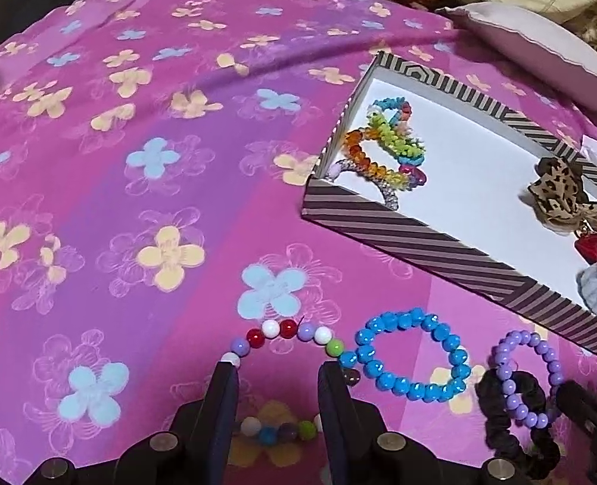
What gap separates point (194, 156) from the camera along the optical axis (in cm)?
25.7

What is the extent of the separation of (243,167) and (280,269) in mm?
86

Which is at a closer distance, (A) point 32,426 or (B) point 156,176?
(A) point 32,426

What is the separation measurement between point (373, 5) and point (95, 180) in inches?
22.16

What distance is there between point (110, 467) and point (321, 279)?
0.161 metres

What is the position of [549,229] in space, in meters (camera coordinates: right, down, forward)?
(0.232, -0.018, 0.281)

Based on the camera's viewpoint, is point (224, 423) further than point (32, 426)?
No

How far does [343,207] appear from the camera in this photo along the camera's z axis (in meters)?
0.214

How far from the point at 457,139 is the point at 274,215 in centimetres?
21.2

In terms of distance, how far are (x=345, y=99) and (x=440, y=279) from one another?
0.199 m

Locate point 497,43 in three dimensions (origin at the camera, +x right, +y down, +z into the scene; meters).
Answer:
(0.327, -0.333, 0.473)

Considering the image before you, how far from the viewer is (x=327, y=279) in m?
0.214

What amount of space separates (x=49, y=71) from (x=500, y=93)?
583mm

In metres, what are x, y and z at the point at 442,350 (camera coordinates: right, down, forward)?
(0.086, 0.062, 0.198)

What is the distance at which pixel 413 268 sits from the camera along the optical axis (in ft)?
0.753

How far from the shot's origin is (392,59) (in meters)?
0.341

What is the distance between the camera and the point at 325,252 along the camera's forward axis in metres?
0.225

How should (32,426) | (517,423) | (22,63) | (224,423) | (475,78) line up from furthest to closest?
(475,78) → (22,63) → (517,423) → (32,426) → (224,423)

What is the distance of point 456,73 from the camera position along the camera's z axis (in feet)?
1.425

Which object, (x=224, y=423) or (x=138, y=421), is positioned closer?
(x=224, y=423)

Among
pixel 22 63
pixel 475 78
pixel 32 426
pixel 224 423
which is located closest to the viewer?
pixel 224 423

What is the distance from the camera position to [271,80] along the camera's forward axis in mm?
334

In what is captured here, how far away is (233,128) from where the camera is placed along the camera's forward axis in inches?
11.04
